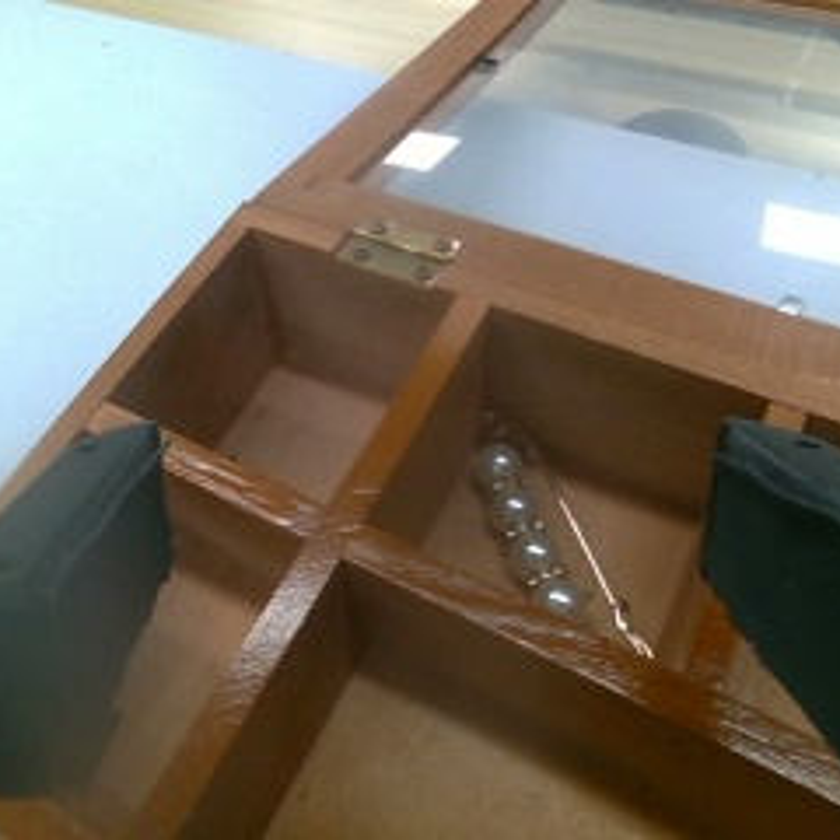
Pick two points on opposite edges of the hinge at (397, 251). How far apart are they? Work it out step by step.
True size ≈ 2.4 cm
Opposite edges: (348, 237), (446, 265)
Size in the image = √((446 − 348)² + (265 − 237)²) = 102 px
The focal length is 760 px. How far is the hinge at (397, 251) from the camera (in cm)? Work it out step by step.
Depth = focal length × true size ÷ size in the image = 760 × 2.4 ÷ 102 = 17.9 cm
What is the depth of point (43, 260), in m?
0.258
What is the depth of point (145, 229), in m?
0.259
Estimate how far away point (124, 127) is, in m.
0.291
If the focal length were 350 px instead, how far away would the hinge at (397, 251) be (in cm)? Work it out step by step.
Depth = focal length × true size ÷ size in the image = 350 × 2.4 ÷ 102 = 8.2 cm
